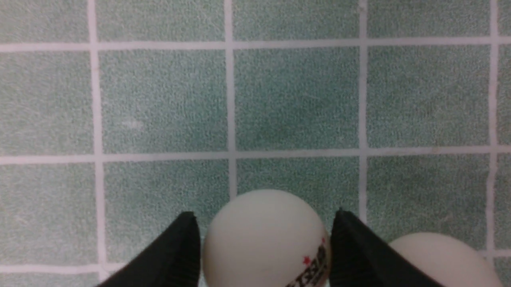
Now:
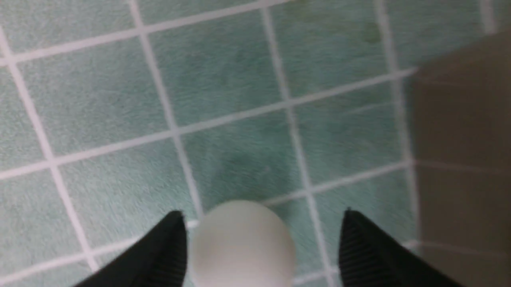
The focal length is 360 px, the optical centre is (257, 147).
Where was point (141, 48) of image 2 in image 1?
[357, 59]
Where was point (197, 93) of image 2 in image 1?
[400, 117]
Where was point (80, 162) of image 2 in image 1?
[265, 160]
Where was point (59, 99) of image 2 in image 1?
[265, 92]
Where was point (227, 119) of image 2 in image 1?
[425, 152]
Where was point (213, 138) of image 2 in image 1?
[405, 169]
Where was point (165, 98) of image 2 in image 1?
[367, 114]
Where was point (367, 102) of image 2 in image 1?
out of view
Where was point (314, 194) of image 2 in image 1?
[500, 260]
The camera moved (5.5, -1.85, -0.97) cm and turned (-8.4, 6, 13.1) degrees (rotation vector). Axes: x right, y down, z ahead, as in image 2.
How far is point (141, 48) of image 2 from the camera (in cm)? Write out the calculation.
In image 1: (357, 59)
Lens distortion: small
Without the rotation = (357, 59) rotated by (8.4, -6, -13.1) degrees = (293, -14)
Shift in x = 293 - 141 = 152 px
Pixels from centre = 293 - 257 = 36 px
Depth = (focal length × move right - pixels from centre × move ahead) / shift = (360 × 5.5 - 36 × (-0.97)) / 152 = (1980 - (-34.92)) / 152 = 2014.92 / 152 = 13.3 cm
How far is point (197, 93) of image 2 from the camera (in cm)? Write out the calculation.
In image 1: (400, 117)
Lens distortion: small
Without the rotation = (400, 117) rotated by (8.4, -6, -13.1) degrees = (345, 38)
Shift in x = 345 - 197 = 148 px
Pixels from centre = 345 - 257 = 88 px
Depth = (focal length × move right - pixels from centre × move ahead) / shift = (360 × 5.5 - 88 × (-0.97)) / 148 = (1980 - (-85.36)) / 148 = 2065.36 / 148 = 14.0 cm
